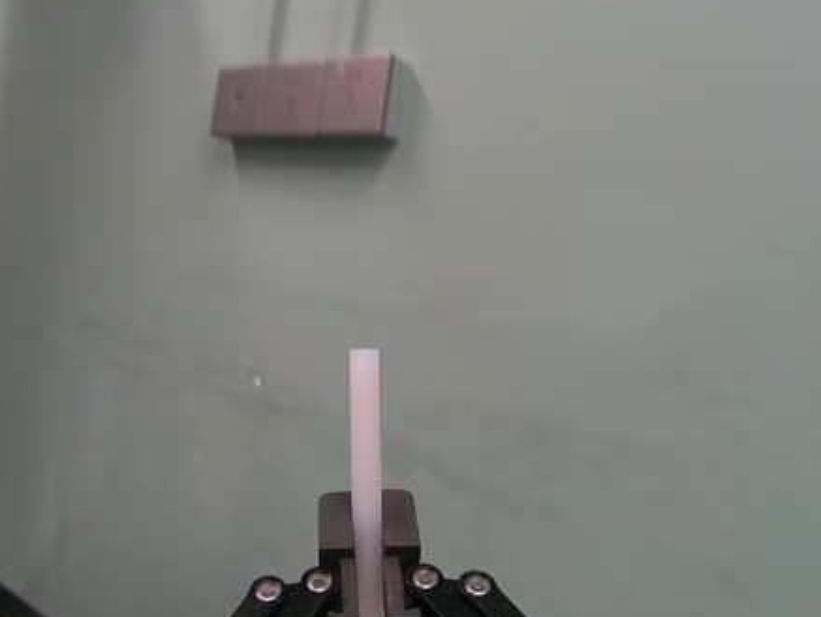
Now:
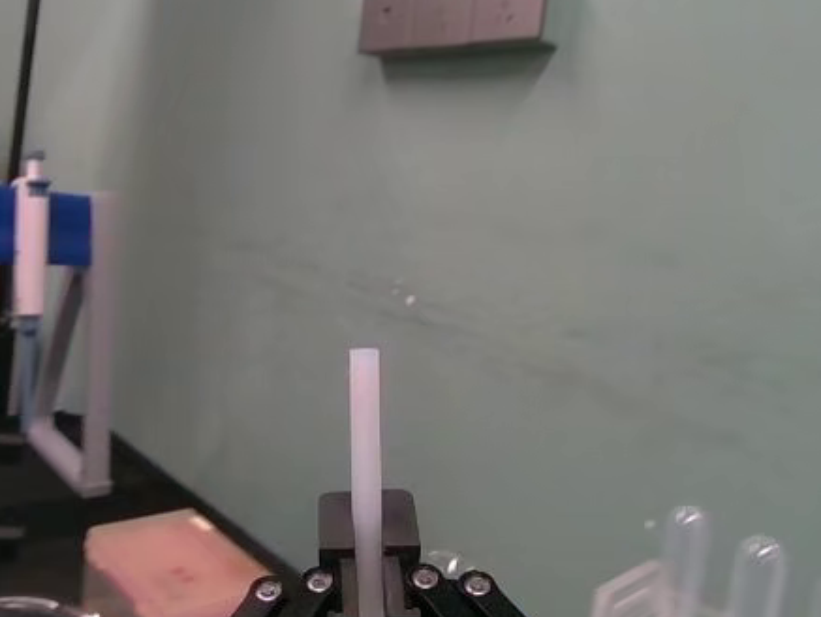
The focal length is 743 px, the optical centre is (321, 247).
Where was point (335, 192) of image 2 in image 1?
[185, 271]
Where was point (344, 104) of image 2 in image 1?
[196, 184]
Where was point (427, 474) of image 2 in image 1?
[272, 562]
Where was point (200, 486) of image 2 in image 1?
[31, 590]
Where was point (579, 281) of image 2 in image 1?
[418, 365]
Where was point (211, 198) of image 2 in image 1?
[56, 273]
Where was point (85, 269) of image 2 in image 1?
out of view
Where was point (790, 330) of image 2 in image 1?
[601, 412]
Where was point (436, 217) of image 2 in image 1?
[284, 299]
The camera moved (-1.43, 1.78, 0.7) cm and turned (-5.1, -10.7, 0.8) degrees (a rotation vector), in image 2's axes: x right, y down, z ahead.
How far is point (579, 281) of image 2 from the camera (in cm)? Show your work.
In image 1: (418, 365)
Lens distortion: small
Without the rotation = (418, 365) rotated by (5.1, 10.7, -0.8) degrees = (564, 299)
Parallax in y = 299 - 281 = 18 px
Pixels from centre = 299 - 247 = 52 px
Depth = (focal length * move down - pixels from centre * move ahead) / parallax = (743 * 1.78 - 52 * 0.7) / 18 = (1322.54 - 36.4) / 18 = 1286.14 / 18 = 71.5 cm
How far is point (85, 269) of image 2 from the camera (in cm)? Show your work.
In image 1: out of view, so can't triangulate
Depth ≈ 70.8 cm
